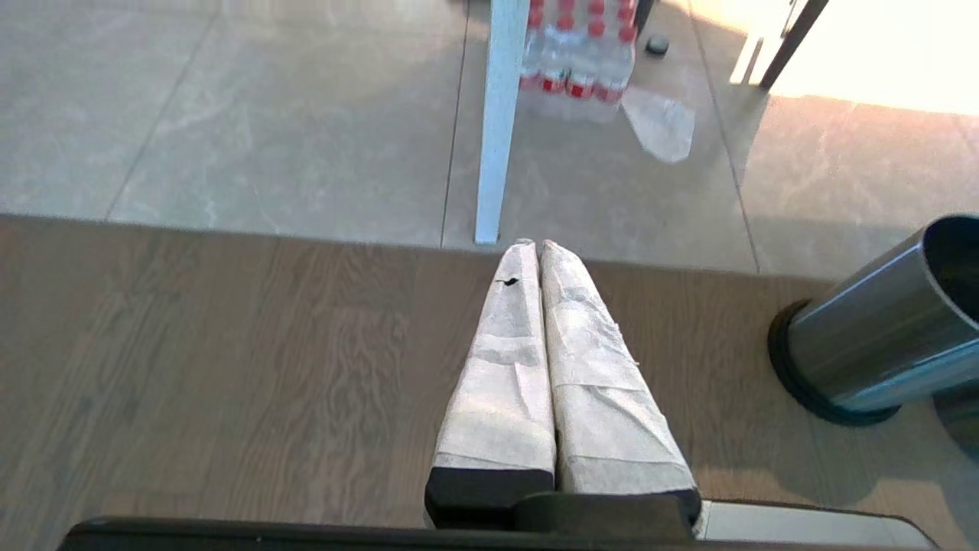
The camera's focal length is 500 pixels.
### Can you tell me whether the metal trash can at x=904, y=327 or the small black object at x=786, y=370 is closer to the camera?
metal trash can

